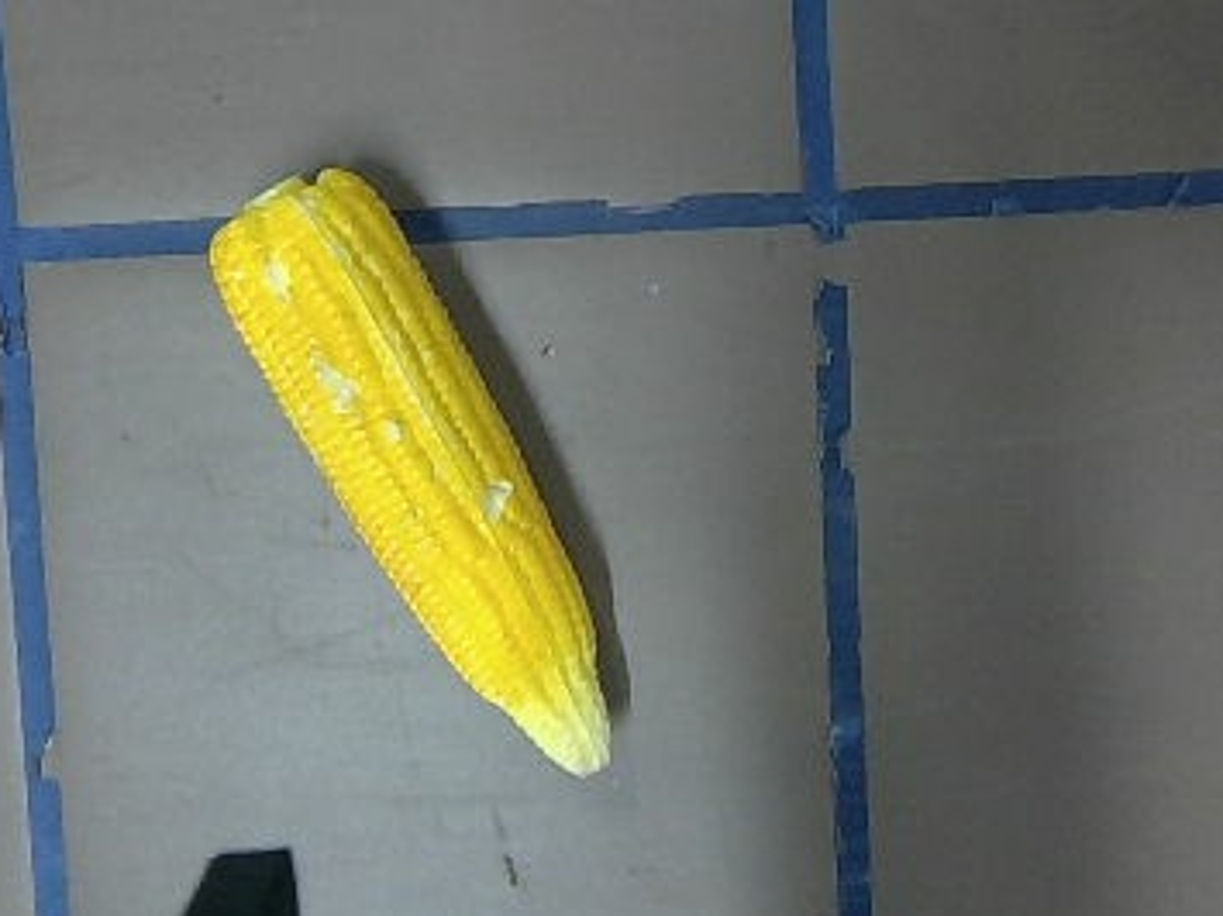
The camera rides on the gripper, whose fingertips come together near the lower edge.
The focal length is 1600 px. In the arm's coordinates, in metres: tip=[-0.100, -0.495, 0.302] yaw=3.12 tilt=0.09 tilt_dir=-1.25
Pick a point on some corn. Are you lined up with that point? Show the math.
Corn: pixel (418, 473)
Going straight down, the gripper lands at: (735, 475)
Error right in the image ≈ -0.084 m
Error up in the image ≈ 0.009 m
Image right, in the arm's axes = (cos(yaw), sin(yaw)) = (cos(3.12), sin(3.12)) = (-1.000, 0.022)
Image up, in the arm's axes = (-sin(yaw), cos(yaw)) = (-0.022, -1.000)
Move = error right · image right + error up · image up = -0.084 · (-1.000, 0.022) + 0.009 · (-0.022, -1.000) = (0.084, -0.011) m
Goal = tip + move = (-0.100, -0.495) + (0.084, -0.011) = (-0.016, -0.506) m
Distance to move = √(0.084² + (-0.011)²) = 0.085 m
Lined up (within 0.02 m)? 0.085 ≥ 0.02, so no
